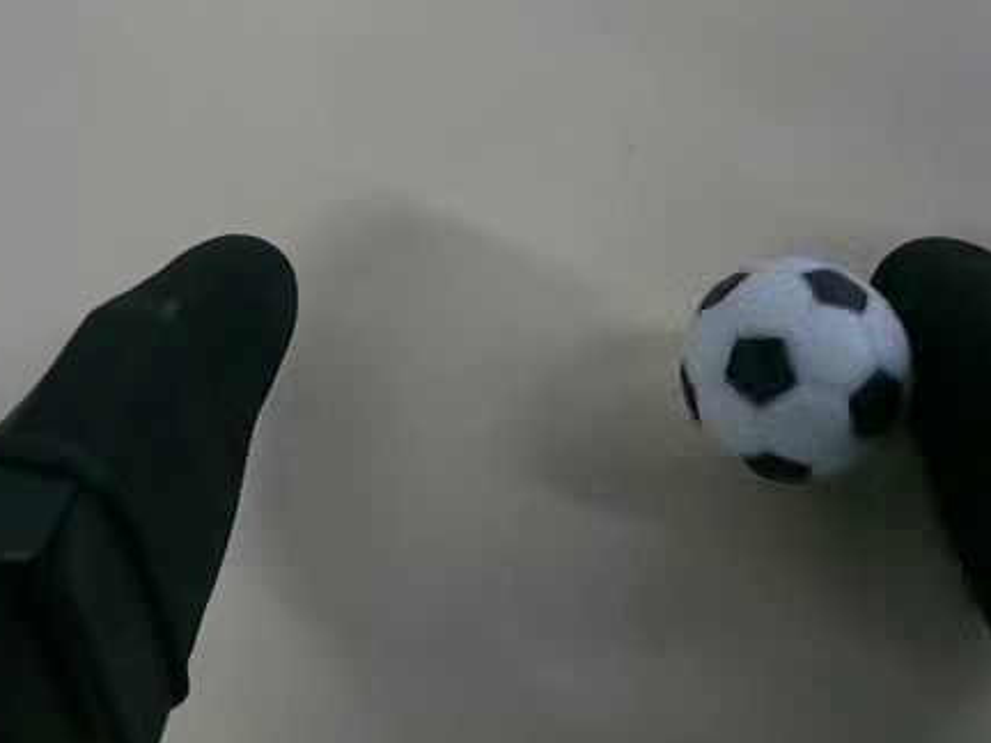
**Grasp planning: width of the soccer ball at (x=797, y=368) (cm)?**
The soccer ball at (x=797, y=368) measures 2.1 cm across.

